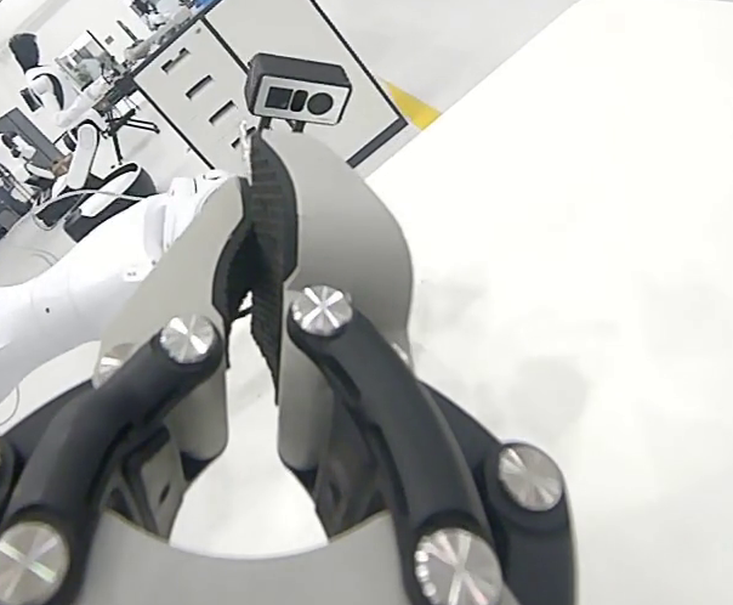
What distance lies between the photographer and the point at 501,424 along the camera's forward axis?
384 mm

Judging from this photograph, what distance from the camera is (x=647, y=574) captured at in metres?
0.293

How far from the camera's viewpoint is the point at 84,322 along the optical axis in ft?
1.549

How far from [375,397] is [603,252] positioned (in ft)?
1.237

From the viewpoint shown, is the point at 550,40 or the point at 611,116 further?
the point at 550,40

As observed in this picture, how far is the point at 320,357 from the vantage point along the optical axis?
3.42 inches

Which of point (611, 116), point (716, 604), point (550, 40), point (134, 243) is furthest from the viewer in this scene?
point (550, 40)

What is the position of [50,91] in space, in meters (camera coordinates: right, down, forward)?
(-2.016, -1.356, 3.375)

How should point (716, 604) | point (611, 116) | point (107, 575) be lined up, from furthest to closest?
point (611, 116), point (716, 604), point (107, 575)

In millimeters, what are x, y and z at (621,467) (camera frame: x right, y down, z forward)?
(121, 75, 328)

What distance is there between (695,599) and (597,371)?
0.121m

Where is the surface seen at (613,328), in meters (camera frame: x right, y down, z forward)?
(0.142, 0.011, 0.381)

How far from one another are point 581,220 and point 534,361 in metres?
0.120

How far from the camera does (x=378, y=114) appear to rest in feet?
7.108

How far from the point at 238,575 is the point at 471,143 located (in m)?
0.596

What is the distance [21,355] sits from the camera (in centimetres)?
48.6

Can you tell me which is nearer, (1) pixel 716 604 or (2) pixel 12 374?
(1) pixel 716 604

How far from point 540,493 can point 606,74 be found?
1.828 ft

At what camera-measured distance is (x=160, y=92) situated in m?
1.766

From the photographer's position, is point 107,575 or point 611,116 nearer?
point 107,575

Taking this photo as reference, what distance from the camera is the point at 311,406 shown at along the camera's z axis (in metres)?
0.093

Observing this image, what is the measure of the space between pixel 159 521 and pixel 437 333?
0.388 m

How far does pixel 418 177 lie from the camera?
2.097 ft
